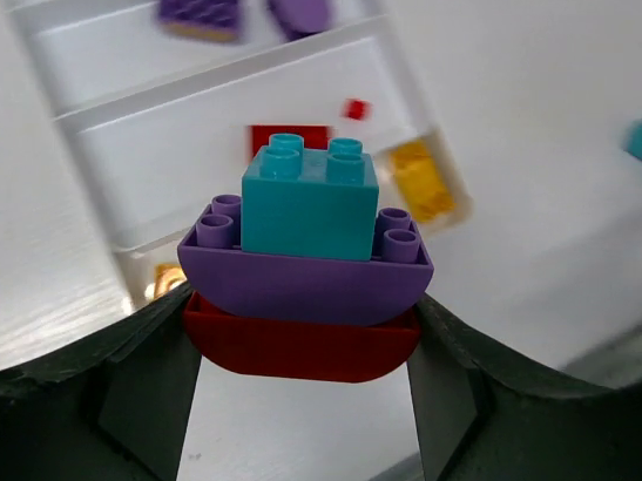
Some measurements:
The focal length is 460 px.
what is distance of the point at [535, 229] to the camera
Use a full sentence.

The point at [535, 229] sits 42.6 centimeters from the camera.

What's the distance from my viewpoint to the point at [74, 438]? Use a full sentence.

From the lens, the point at [74, 438] is about 6.9 centimeters away.

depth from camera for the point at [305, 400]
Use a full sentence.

Along the camera's viewing axis, the point at [305, 400] is 36.6 centimeters out.

